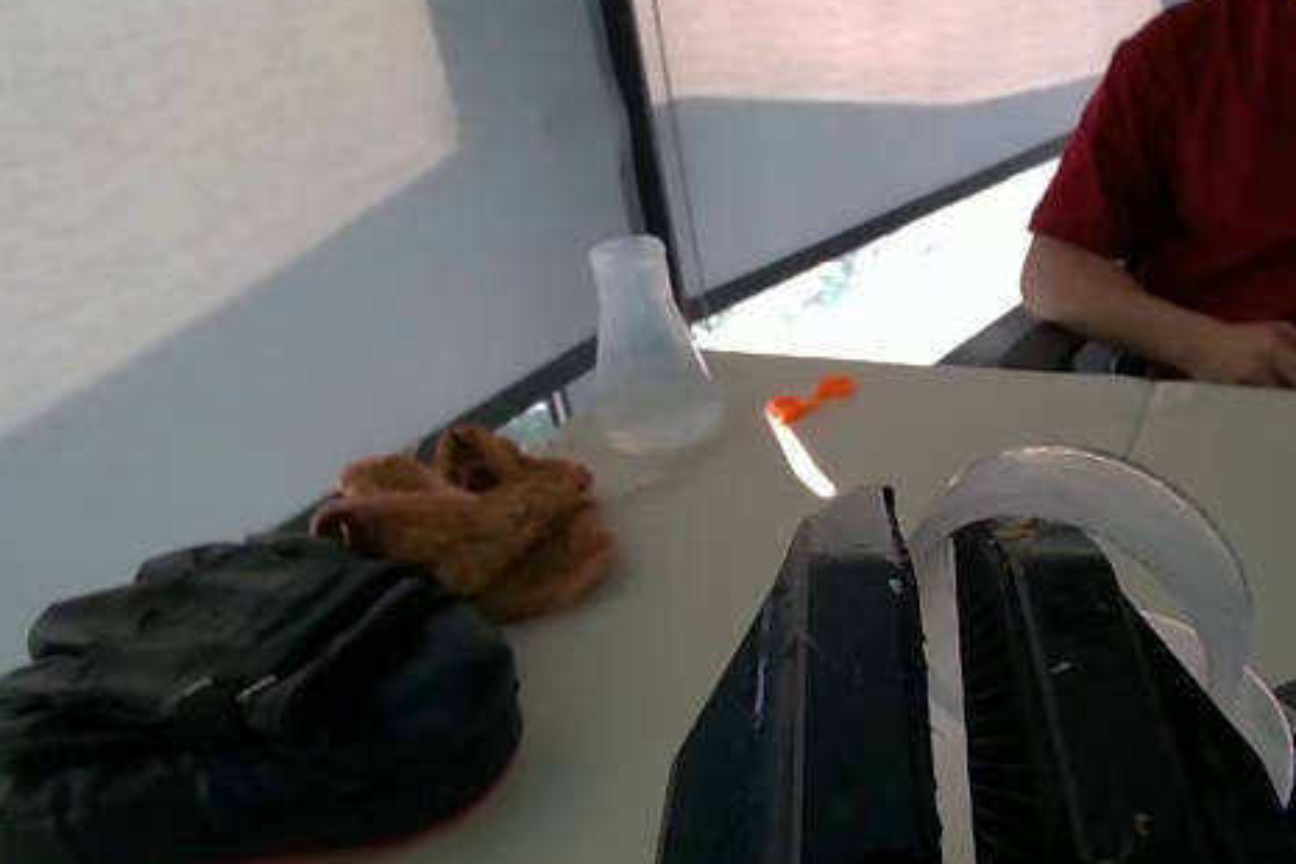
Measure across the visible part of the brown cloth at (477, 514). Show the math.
True span: about 13.9 cm
Endpoints: (363, 460), (607, 576)
Span in pixels = sqrt((607 - 363)^2 + (576 - 460)^2) = 270 px
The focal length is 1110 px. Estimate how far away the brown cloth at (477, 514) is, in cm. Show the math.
Depth = focal length * true span / span in pixels = 1110 * 13.9 / 270 = 57.1 cm
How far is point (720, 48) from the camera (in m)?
1.152
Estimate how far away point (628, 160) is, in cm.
110.8
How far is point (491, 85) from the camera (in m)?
0.945
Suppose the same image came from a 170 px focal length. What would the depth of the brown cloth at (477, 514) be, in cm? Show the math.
Depth = focal length * true span / span in pixels = 170 * 13.9 / 270 = 8.8 cm
